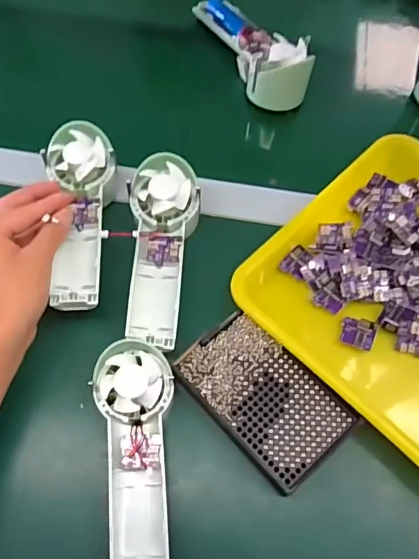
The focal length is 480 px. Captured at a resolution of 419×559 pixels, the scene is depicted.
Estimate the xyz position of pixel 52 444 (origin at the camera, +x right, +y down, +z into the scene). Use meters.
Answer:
(-0.131, 0.139, 0.381)

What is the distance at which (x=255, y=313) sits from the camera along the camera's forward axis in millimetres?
414

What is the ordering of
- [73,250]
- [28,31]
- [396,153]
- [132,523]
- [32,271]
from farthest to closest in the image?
[28,31], [396,153], [73,250], [32,271], [132,523]

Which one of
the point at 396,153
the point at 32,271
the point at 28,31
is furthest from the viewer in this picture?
the point at 28,31

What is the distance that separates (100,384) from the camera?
1.184 ft

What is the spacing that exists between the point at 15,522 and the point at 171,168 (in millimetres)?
329

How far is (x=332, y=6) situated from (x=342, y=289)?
46.3cm

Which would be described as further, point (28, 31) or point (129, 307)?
point (28, 31)

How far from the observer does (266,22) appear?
0.760 metres

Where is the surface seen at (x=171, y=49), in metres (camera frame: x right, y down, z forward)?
(-0.077, -0.446, 0.998)

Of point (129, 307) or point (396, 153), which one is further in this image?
point (396, 153)

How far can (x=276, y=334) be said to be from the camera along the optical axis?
40.9cm

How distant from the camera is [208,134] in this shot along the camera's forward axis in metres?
1.094

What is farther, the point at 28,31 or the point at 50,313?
the point at 28,31

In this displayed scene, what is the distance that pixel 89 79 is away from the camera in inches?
39.34

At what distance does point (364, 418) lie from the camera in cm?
37.1

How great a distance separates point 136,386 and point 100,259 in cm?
12.2

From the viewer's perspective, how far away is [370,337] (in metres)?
0.416

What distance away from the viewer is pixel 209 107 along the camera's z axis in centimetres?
105.8

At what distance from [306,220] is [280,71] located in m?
0.169

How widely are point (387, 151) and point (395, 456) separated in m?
0.289

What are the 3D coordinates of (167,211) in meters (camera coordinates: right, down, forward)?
(-0.039, -0.059, 0.437)

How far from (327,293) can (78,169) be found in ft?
0.822
